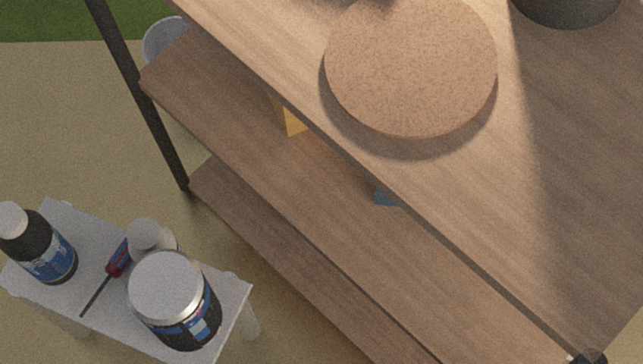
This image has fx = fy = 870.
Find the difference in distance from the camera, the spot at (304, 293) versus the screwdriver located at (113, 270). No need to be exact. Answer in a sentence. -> My estimate is 200 mm.
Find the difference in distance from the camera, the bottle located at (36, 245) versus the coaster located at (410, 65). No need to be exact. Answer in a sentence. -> My estimate is 235 mm.
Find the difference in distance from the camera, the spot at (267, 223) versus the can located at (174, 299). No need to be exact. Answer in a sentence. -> My estimate is 355 mm.
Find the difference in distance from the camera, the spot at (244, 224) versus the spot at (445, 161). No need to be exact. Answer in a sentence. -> My estimate is 564 mm.
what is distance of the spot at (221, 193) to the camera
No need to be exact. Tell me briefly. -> Around 1087 mm.
